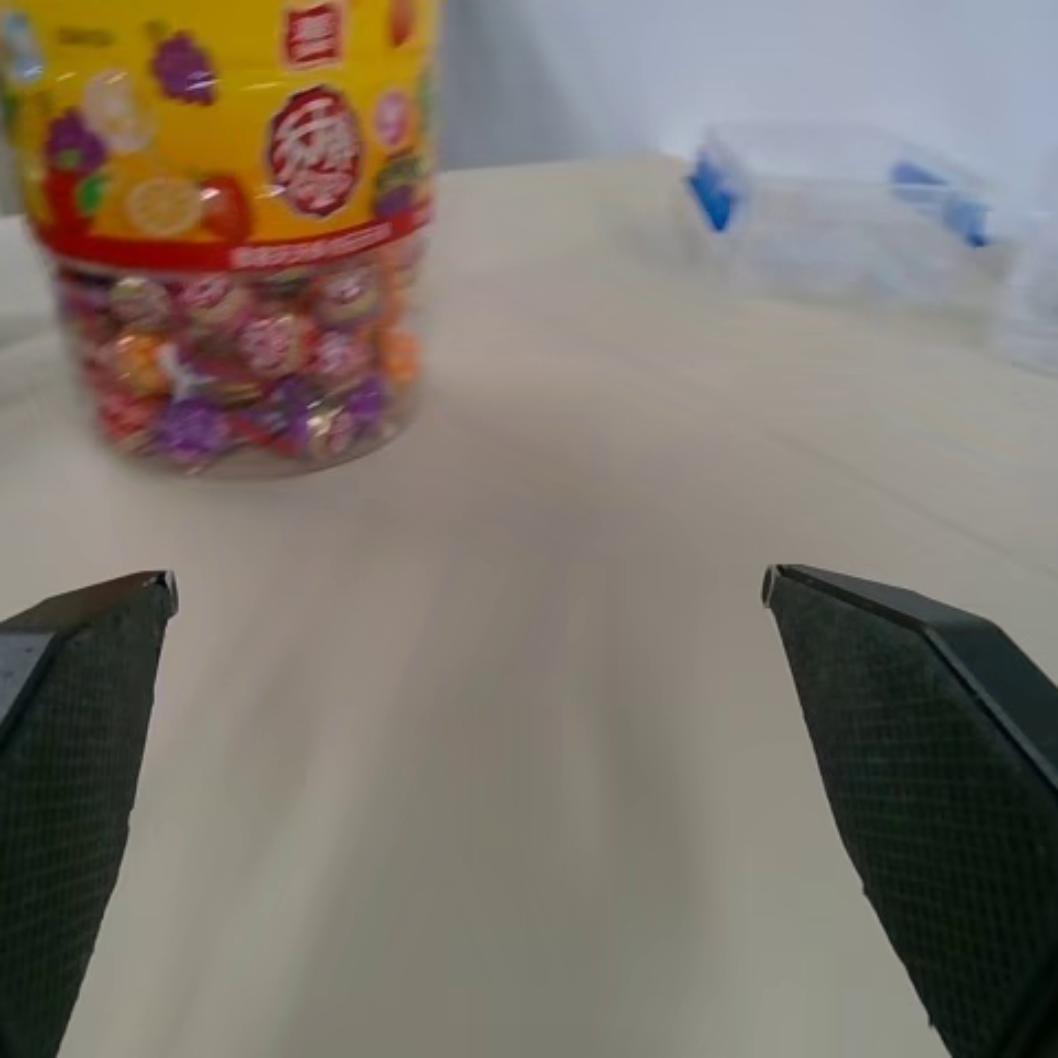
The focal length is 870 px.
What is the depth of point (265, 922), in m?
0.165
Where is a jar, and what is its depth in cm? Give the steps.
Location: (234, 243)
Opposite edges: (36, 238), (422, 238)
Apparent size = 422 − 36 = 386 px
Real size ≈ 12.4 cm
Depth = focal length × real size / apparent size = 870 × 12.4 / 386 = 27.9 cm
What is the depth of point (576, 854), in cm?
17.6
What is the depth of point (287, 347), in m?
0.281
